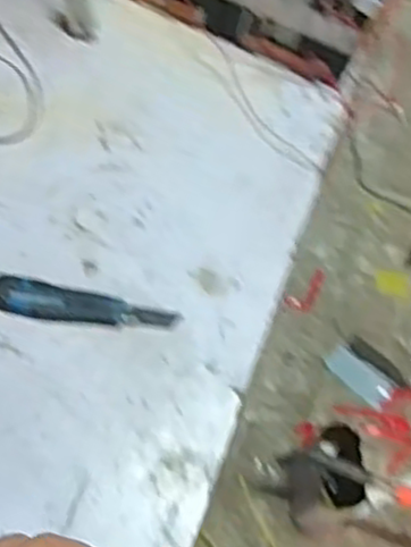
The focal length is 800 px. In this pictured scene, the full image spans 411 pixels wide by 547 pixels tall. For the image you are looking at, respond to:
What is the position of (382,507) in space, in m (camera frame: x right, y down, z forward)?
(0.323, 0.436, 1.488)

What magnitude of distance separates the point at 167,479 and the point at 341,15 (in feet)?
1.785

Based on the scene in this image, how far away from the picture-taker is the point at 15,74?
955 millimetres

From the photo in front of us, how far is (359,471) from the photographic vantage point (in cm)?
133.2

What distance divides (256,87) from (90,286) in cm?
31.9

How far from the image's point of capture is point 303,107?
98.2 cm

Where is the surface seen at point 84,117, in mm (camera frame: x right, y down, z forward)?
(-143, -180, 938)

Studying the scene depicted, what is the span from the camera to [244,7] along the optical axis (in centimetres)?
96.9

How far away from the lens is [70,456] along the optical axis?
74.8 cm

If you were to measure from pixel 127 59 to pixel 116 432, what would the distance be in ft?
1.517

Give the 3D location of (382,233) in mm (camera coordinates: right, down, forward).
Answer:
(375, -81, 1805)

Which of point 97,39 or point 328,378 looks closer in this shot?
point 97,39

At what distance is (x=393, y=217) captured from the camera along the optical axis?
1814 mm

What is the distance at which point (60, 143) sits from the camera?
3.023ft

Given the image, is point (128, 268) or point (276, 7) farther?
point (276, 7)

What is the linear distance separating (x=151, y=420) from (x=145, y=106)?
0.383m

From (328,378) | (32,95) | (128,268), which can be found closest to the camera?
(128,268)

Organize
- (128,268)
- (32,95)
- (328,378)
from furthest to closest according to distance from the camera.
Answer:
1. (328,378)
2. (32,95)
3. (128,268)

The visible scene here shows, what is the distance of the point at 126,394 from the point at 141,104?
0.359m

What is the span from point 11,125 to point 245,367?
15.51 inches

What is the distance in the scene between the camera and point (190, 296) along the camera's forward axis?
84.5cm

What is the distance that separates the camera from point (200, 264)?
0.866 m
